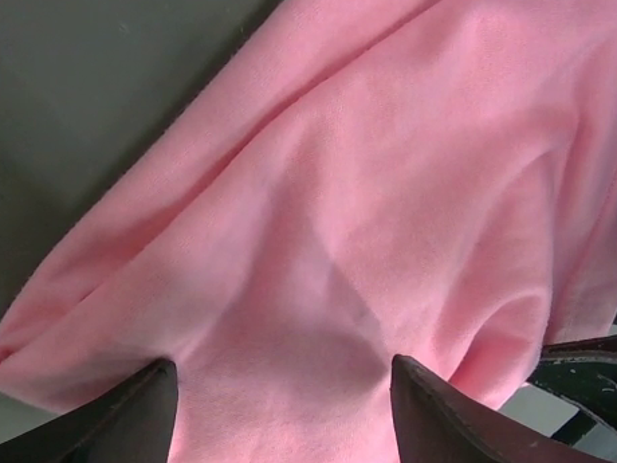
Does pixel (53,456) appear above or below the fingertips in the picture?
below
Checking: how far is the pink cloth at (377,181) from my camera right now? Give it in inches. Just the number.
5.4
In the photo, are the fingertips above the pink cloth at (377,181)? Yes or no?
no
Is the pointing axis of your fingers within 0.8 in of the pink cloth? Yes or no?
no
